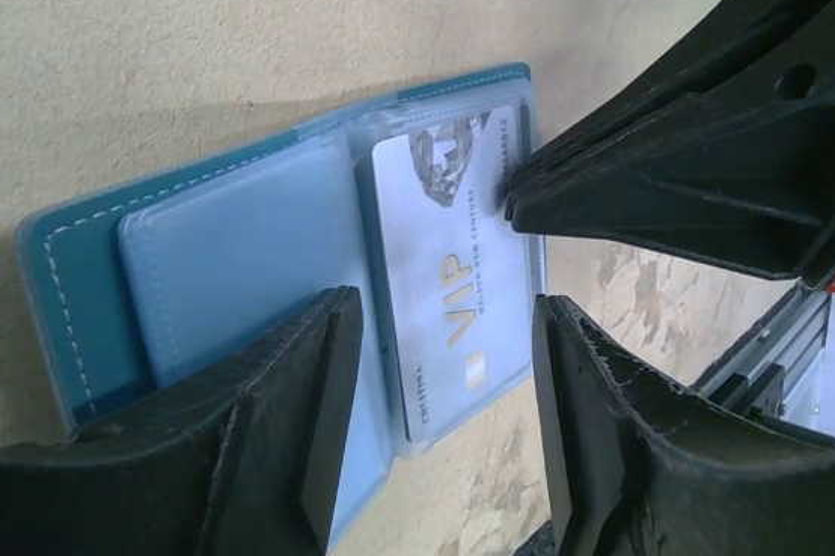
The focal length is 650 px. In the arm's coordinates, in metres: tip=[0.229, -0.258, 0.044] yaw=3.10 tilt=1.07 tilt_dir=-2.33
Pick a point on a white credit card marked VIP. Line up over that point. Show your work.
White credit card marked VIP: pixel (454, 247)
Spot straight below the gripper: (379, 288)
Gap right in the picture ~ 0.025 m
Gap up in the picture ~ 0.007 m
Picture right, in the arm's axes = (cos(yaw), sin(yaw)) = (cos(3.10), sin(3.10)) = (-0.999, 0.042)
Picture up, in the arm's axes = (-sin(yaw), cos(yaw)) = (-0.042, -0.999)
Move = gap right * picture right + gap up * picture up = 0.025 * (-0.999, 0.042) + 0.007 * (-0.042, -0.999) = (-0.025, -0.006) m
New position = tip + move = (0.229, -0.258) + (-0.025, -0.006) = (0.204, -0.264) m
Distance to move = sqrt((-0.025)**2 + (-0.006)**2) = 0.026 m
Lined up before the move (within 0.02 m)? 0.026 >= 0.02, so no
